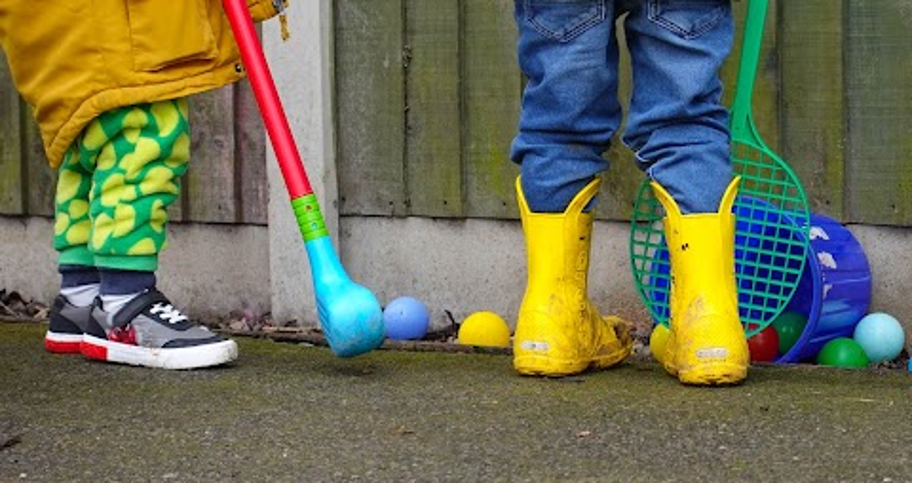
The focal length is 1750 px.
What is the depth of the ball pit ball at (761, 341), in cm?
338.3
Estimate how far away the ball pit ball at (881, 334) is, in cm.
333.0
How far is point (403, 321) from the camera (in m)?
3.727
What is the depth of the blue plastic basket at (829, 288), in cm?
335.2
